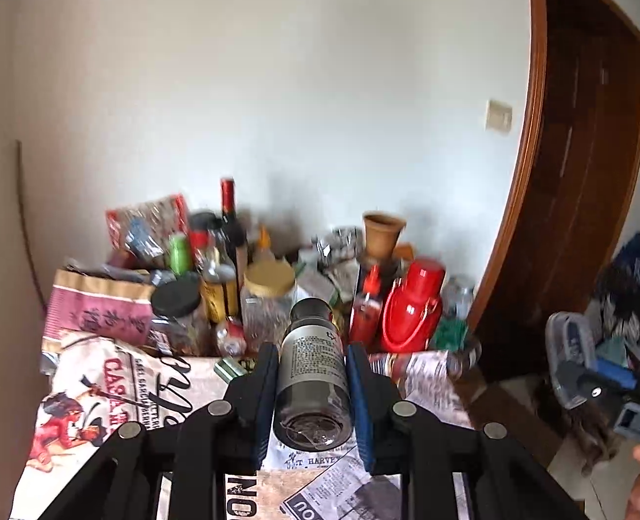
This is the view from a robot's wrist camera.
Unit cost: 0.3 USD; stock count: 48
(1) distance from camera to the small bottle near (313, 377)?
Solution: 3.9 inches
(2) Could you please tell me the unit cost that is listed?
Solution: 0.3 USD
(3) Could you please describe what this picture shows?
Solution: A black gripper with blue-lined jaws is around a clear bottle with a dark cap, in front of a newspaper-covered surface crowded with jars, bottles and other household items against a pale wall.
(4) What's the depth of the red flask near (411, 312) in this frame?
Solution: 19.5 inches
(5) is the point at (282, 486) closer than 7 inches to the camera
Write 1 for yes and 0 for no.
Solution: 0
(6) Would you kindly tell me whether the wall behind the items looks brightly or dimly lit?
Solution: Fairly brightly lit
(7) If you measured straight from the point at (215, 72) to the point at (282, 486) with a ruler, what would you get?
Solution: 30.7 inches
